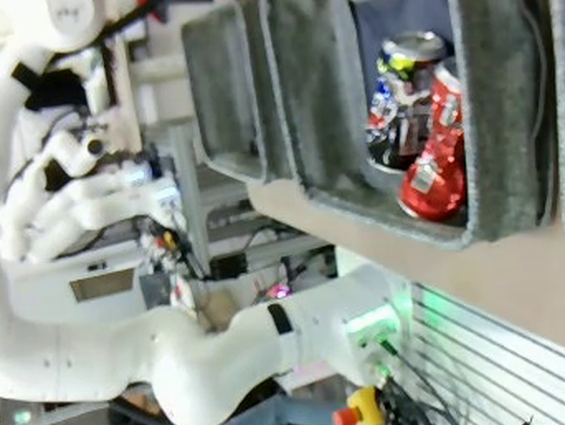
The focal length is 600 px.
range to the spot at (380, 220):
48.7 centimetres
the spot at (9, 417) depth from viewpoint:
429.0 centimetres
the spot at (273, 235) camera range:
261.1 centimetres
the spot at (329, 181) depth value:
62.2 centimetres
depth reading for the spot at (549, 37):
35.8 centimetres
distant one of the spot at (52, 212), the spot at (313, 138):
The spot at (52, 212)
